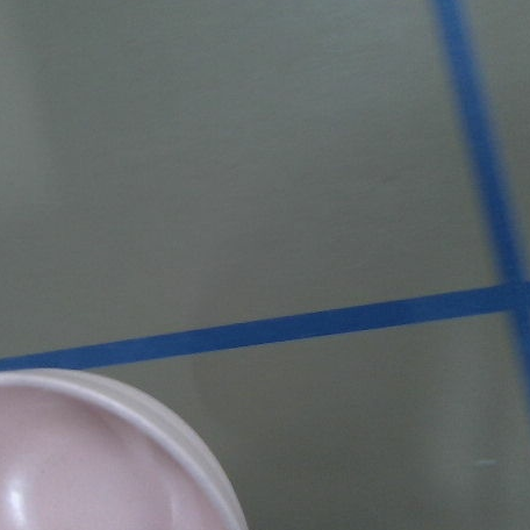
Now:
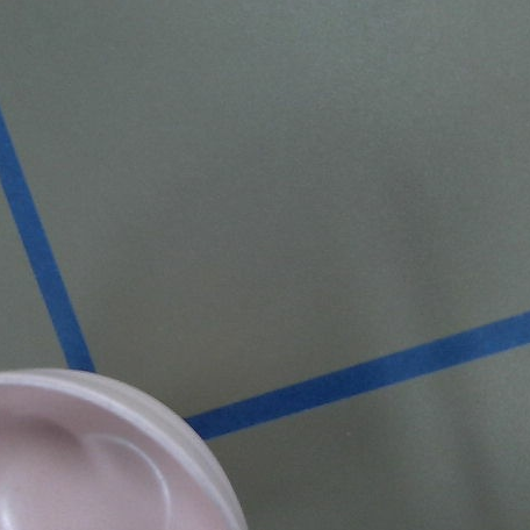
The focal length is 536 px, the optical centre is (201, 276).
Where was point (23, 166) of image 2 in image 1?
out of view
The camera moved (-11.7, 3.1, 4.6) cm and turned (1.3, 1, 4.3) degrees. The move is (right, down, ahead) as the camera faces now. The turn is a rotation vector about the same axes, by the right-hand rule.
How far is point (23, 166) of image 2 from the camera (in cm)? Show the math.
Same point in image 1: out of view, so can't triangulate
Depth by eye ≈ 20.6 cm
